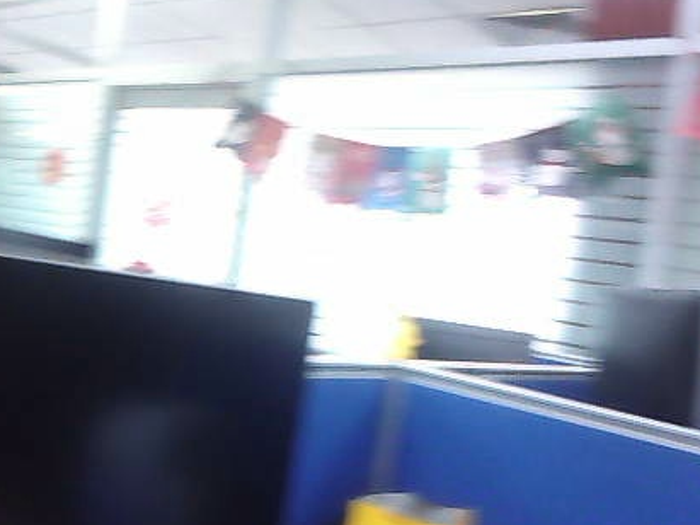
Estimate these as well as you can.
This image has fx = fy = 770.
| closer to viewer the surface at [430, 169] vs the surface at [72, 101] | The surface at [430, 169]. |
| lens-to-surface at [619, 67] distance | 2.30 m. |
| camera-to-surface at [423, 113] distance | 2.53 m. |
